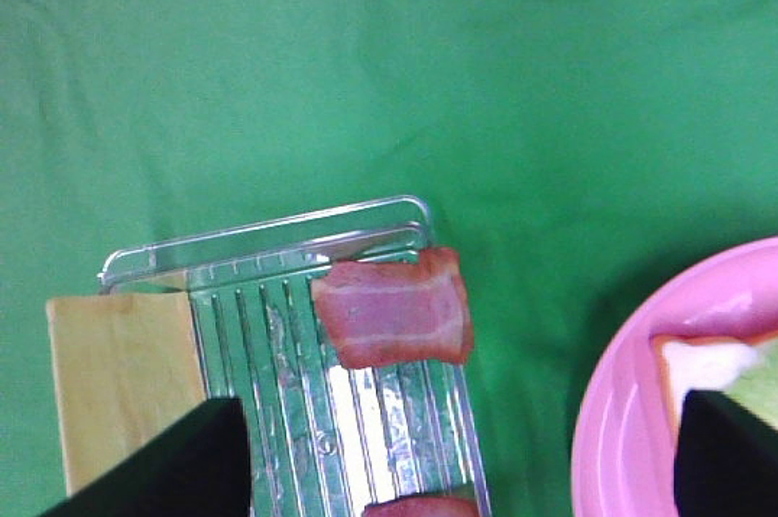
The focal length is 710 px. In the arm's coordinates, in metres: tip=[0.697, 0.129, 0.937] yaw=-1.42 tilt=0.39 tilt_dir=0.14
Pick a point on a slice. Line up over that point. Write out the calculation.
Slice: at (383, 312)
Going straight down, the gripper lands at: (448, 345)
Error right in the image ≈ -0.029 m
Error up in the image ≈ 0.010 m
Image right, in the arm's axes = (cos(yaw), sin(yaw)) = (cos(-1.42), sin(-1.42)) = (0.150, -0.989)
Image up, in the arm's axes = (-sin(yaw), cos(yaw)) = (0.989, 0.150)
Move = error right · image right + error up · image up = -0.029 · (0.150, -0.989) + 0.010 · (0.989, 0.150) = (0.006, 0.030) m
Target = tip + move = (0.697, 0.129) + (0.006, 0.030) = (0.703, 0.159) m
Distance to move = √(0.006² + 0.030²) = 0.031 m
Lined up before moving (within 0.02 m)? 0.031 ≥ 0.02, so no
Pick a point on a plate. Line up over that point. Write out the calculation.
Plate: at (757, 286)
Going straight down, the gripper lands at: (448, 345)
Error right in the image ≈ 0.136 m
Error up in the image ≈ 0.025 m
Image right, in the arm's axes = (cos(yaw), sin(yaw)) = (cos(-1.42), sin(-1.42)) = (0.150, -0.989)
Image up, in the arm's axes = (-sin(yaw), cos(yaw)) = (0.989, 0.150)
Move = error right · image right + error up · image up = 0.136 · (0.150, -0.989) + 0.025 · (0.989, 0.150) = (0.045, -0.131) m
Target = tip + move = (0.697, 0.129) + (0.045, -0.131) = (0.742, -0.002) m
Distance to move = √(0.045² + (-0.131)²) = 0.139 m
Lined up before moving (within 0.02 m)? 0.139 ≥ 0.02, so no
